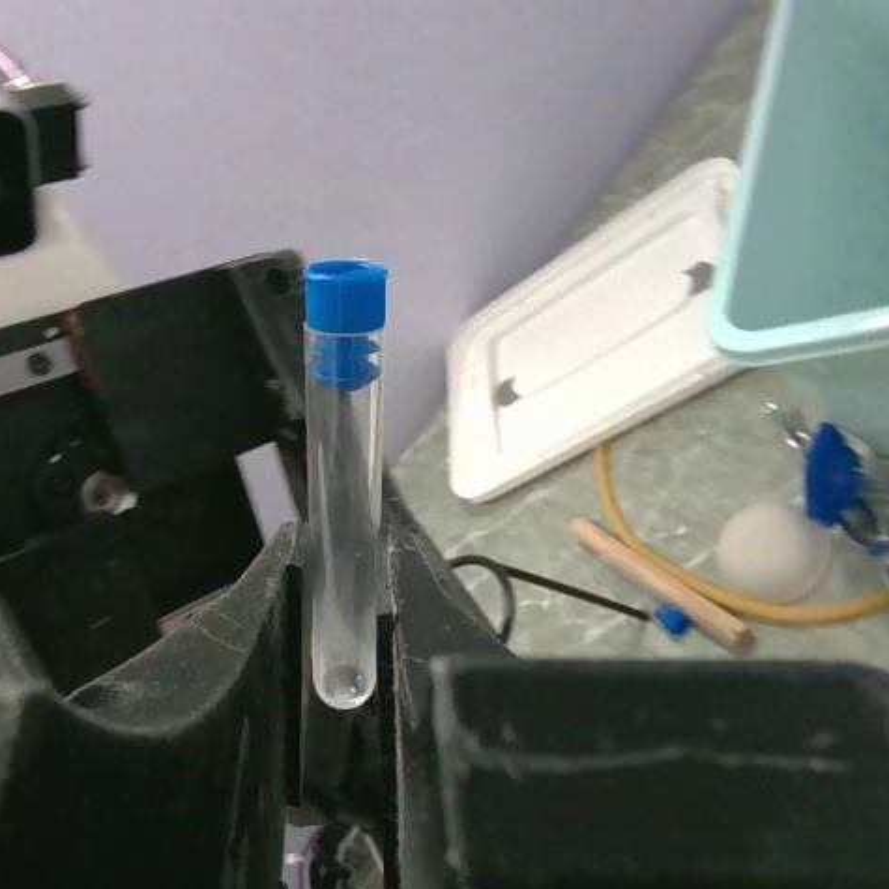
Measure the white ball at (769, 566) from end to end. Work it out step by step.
True size ≈ 5.8 cm
Opposite edges: (761, 600), (785, 503)
Size in pixels = √((785 − 761)² + (600 − 503)²) = 100 px
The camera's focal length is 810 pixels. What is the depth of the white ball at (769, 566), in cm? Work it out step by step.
Depth = focal length × true size ÷ size in pixels = 810 × 5.8 ÷ 100 = 47.0 cm
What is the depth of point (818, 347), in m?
0.337
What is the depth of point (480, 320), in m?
0.769
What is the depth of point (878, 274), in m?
0.469
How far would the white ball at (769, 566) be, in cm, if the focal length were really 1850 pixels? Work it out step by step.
Depth = focal length × true size ÷ size in pixels = 1850 × 5.8 ÷ 100 = 107.3 cm
